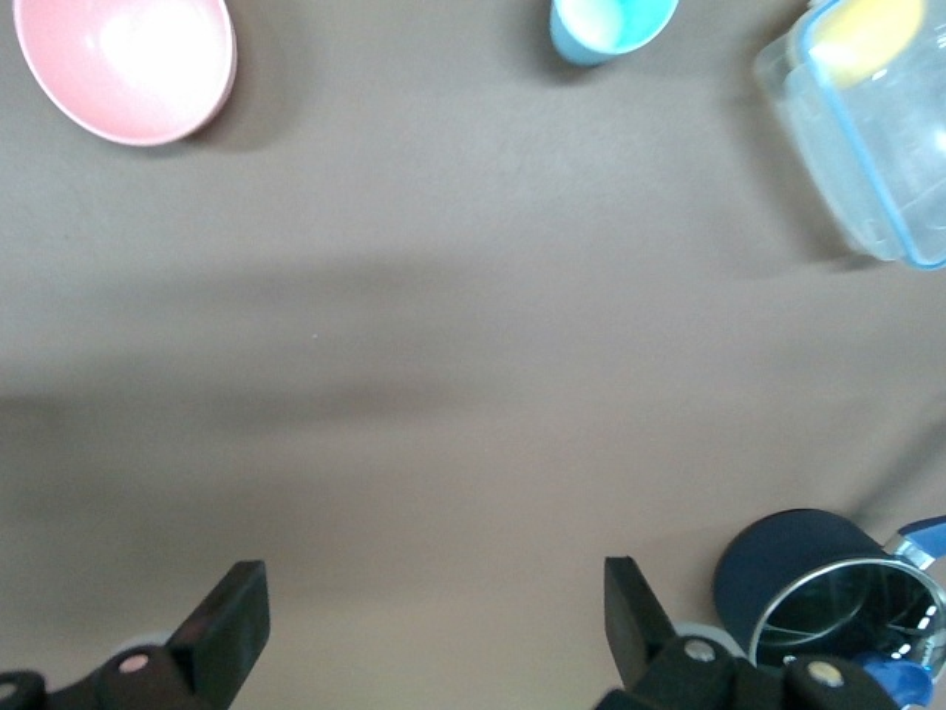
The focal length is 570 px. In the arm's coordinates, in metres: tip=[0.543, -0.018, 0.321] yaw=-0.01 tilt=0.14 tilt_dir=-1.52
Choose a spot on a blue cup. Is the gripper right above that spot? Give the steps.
Blue cup: at (618, 30)
Where the gripper would land: (456, 330)
Error right in the picture ≈ 0.120 m
Error up in the picture ≈ 0.222 m
Picture right, in the arm's axes = (cos(yaw), sin(yaw)) = (cos(-0.01), sin(-0.01)) = (1.000, -0.010)
Picture up, in the arm's axes = (-sin(yaw), cos(yaw)) = (0.010, 1.000)
Move = error right × picture right + error up × picture up = 0.120 × (1.000, -0.010) + 0.222 × (0.010, 1.000) = (0.122, 0.221) m
New position = tip + move = (0.543, -0.018) + (0.122, 0.221) = (0.665, 0.203) m
Distance to move = √(0.122² + 0.221²) = 0.252 m
Lined up (within 0.02 m)? 0.252 ≥ 0.02, so no
